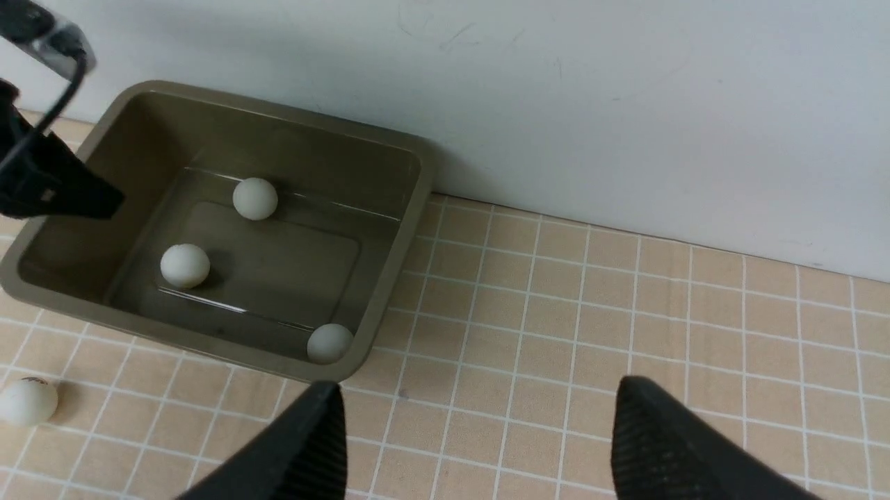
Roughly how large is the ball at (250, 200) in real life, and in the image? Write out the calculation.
Physical size ≈ 4.0 cm
Edges: (235, 208), (274, 189)
Apparent size = √((274 - 235)² + (208 - 189)²) = 43 px
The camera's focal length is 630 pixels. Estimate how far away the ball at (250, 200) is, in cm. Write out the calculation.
Distance = focal length × physical size / apparent size = 630 × 4.0 / 43 = 58.6 cm
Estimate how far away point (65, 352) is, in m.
0.557
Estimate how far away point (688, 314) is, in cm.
56.3
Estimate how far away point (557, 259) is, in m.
0.593
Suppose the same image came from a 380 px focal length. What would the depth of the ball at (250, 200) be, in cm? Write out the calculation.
Distance = focal length × physical size / apparent size = 380 × 4.0 / 43 = 35.3 cm
